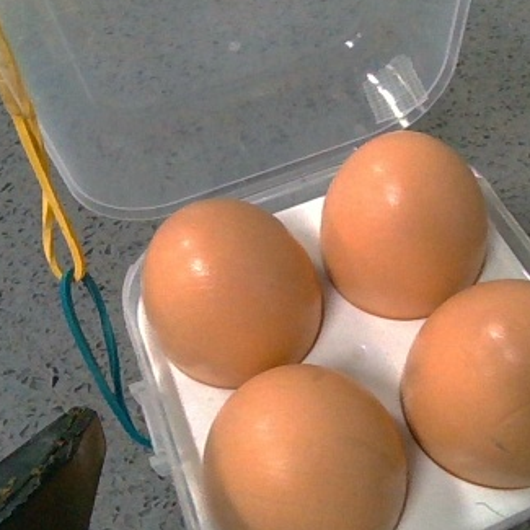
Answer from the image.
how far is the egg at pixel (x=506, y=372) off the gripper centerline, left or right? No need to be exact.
For the fingers to line up with the egg at pixel (x=506, y=372), the hand should shift 3 centimetres to the right.
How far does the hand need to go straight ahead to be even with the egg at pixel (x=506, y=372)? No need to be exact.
Only counting the approach direction, the egg at pixel (x=506, y=372) is forward of the fingertip plane by 2 centimetres.
